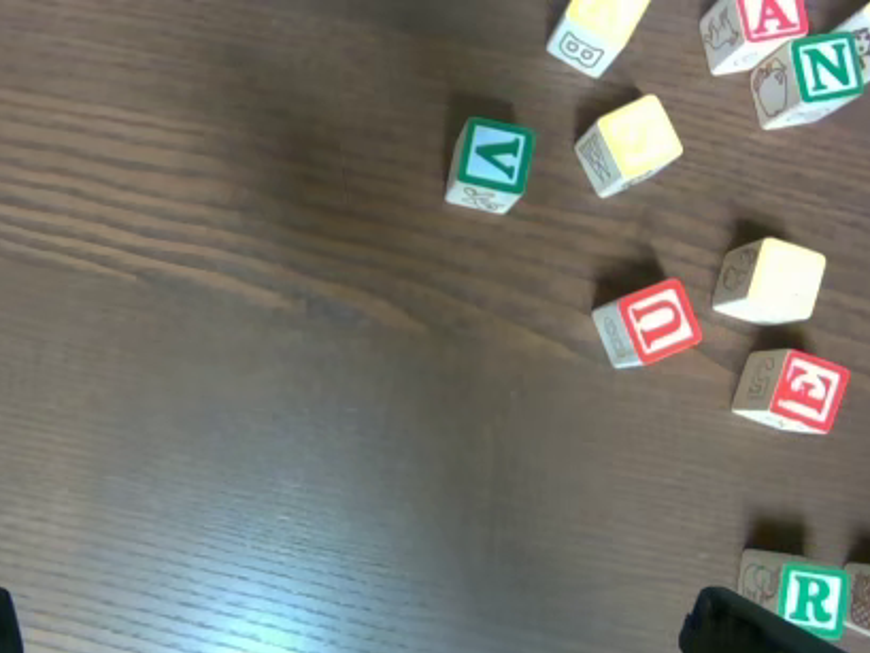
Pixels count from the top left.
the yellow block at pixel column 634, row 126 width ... 2.8cm
